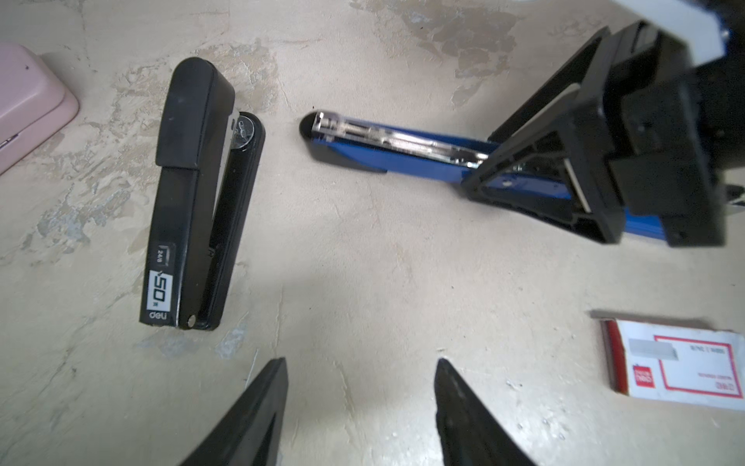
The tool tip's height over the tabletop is 74 mm.
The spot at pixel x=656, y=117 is 107 mm above the tabletop.
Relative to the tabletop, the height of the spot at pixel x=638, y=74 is 99 mm.
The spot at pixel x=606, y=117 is 96 mm above the tabletop.
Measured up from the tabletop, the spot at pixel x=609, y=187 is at 79 mm.
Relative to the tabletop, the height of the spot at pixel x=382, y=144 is 24 mm.
